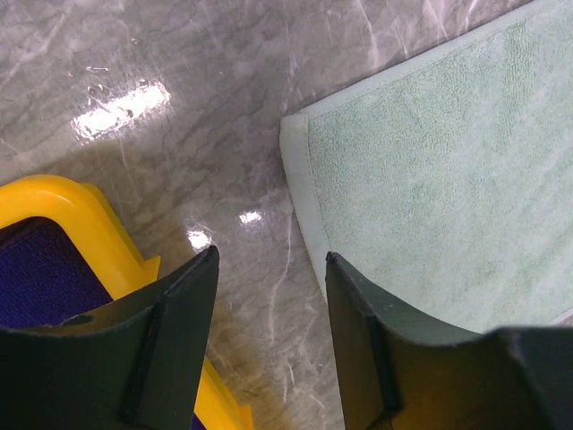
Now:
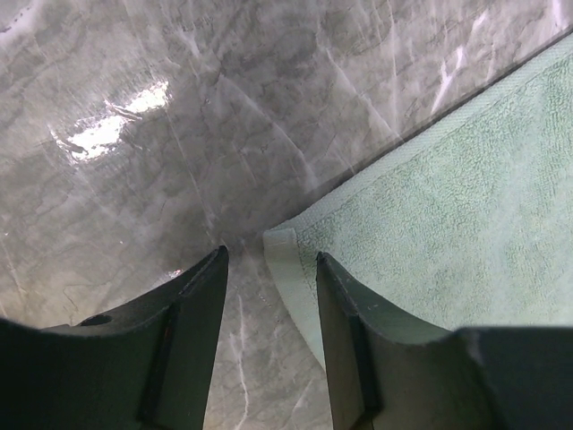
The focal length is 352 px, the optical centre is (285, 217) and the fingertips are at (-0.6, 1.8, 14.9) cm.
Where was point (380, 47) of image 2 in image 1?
out of view
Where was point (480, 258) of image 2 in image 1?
[449, 178]
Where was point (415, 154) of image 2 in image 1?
[407, 74]
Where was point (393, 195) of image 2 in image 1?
[386, 107]
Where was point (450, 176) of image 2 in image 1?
[433, 100]
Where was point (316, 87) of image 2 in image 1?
out of view
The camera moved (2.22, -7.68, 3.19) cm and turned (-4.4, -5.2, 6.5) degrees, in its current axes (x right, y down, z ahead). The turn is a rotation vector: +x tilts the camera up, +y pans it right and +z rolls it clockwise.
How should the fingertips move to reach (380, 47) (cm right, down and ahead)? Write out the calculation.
Match in image 1: out of view, so can't triangulate
Estimated depth ≈ 13.3 cm
Right of the camera = (x - centre x) · depth / focal length = (380 - 285) · 13.3 / 352 = 3.6 cm
Down from the camera = (y - centre y) · depth / focal length = (47 - 217) · 13.3 / 352 = -6.4 cm
From the fingertips = (right, down, depth) - fingertips = (3.6, -6.4, 13.3) - (-0.6, 1.8, 14.9) = (4.2, -8.2, -1.6) cm
Between the fingers? no
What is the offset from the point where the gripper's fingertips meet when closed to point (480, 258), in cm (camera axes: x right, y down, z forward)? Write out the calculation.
Match in image 1: (449, 178)
Lens distortion: small
Without the rotation = (449, 178) rotated by (4.4, 5.2, -6.5) degrees = (485, 126)
Parallax in y = 126 - 258 = -132 px
Pixels from centre = 126 - 217 = -91 px
Depth = (focal length · move down - pixels from centre · move ahead) / parallax = (352 · (-7.68) - (-91) · 3.19) / (-132) = (-2703.36 - (-290.29)) / (-132) = -2413.07 / (-132) = 18.3 cm
Right of the camera ≈ 10.3 cm
Down from the camera ≈ 2.2 cm
From the fingertips = (right, down, depth) - fingertips = (10.3, 2.2, 18.3) - (-0.6, 1.8, 14.9) = (10.9, 0.4, 3.4) cm
Between the fingers? no
